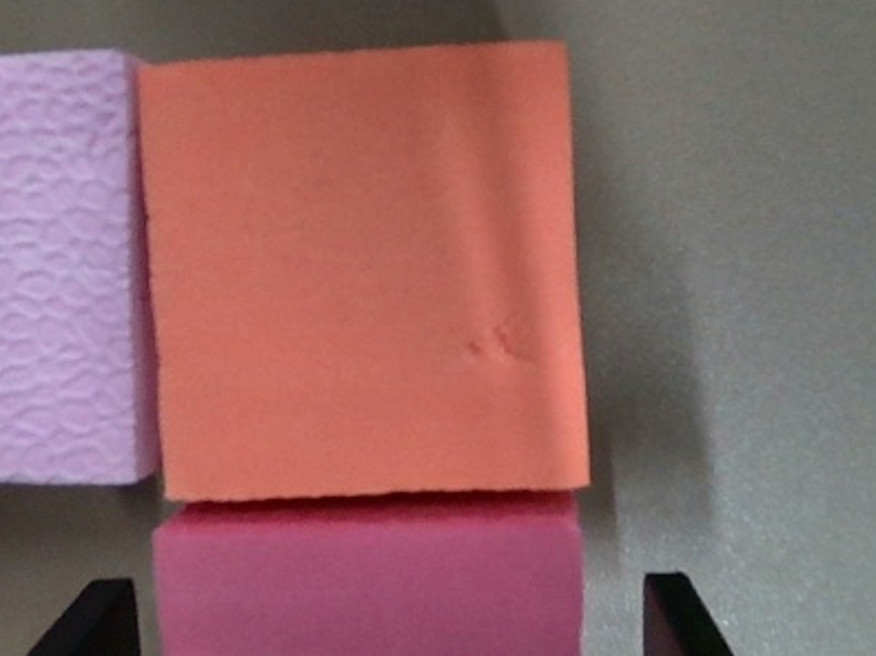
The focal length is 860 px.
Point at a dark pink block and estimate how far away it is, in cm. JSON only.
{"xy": [367, 648], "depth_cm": 12.0}
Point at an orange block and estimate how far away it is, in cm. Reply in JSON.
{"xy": [360, 273], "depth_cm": 11.7}
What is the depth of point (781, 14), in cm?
17.2
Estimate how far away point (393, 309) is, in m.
0.117
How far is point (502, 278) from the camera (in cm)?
11.6
